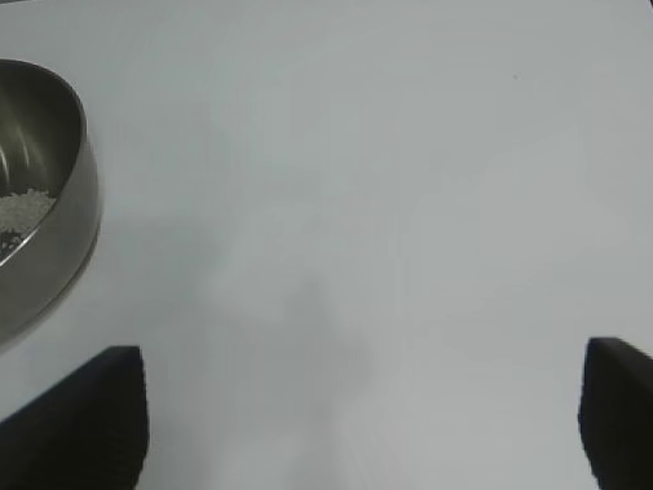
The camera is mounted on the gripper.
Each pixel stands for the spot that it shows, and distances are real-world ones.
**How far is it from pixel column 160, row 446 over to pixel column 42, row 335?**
0.116 m

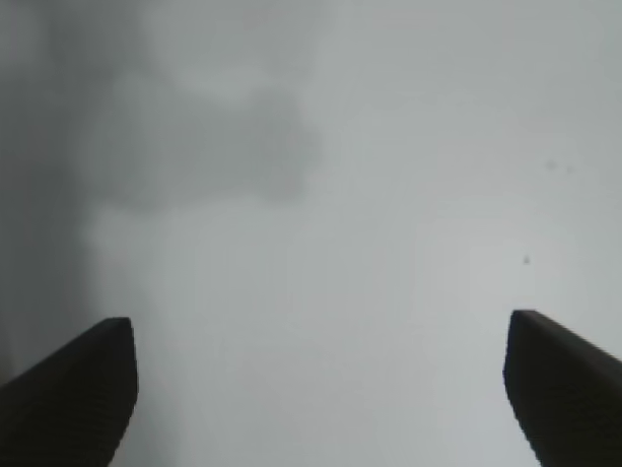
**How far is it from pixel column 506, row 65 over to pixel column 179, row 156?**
0.198 m

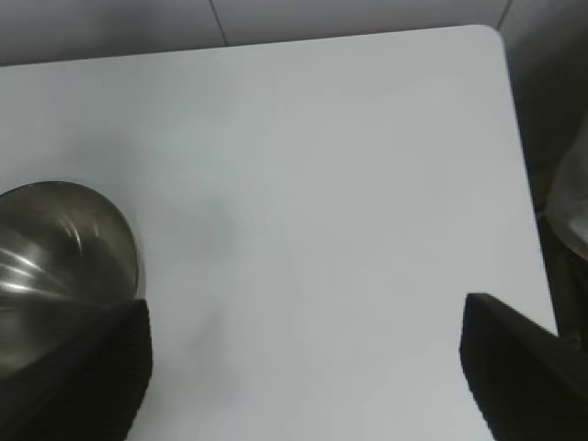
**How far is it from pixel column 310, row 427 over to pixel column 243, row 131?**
0.331 m

